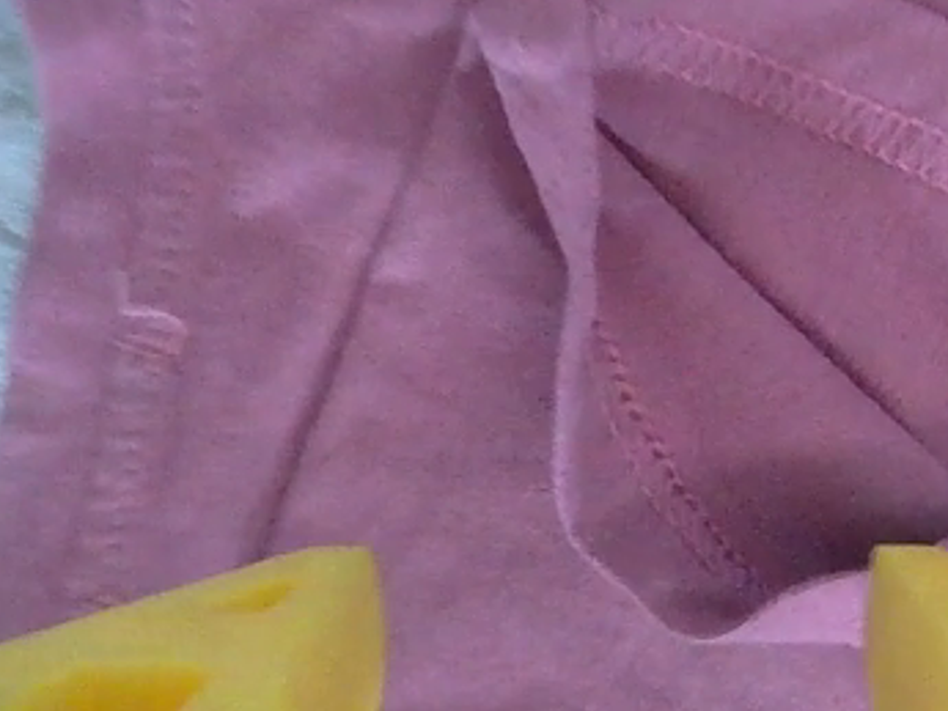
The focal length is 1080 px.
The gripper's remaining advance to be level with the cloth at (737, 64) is 2.9 inches.
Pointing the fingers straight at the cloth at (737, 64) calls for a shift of 0.6 inches to the right and 1.0 inches up.
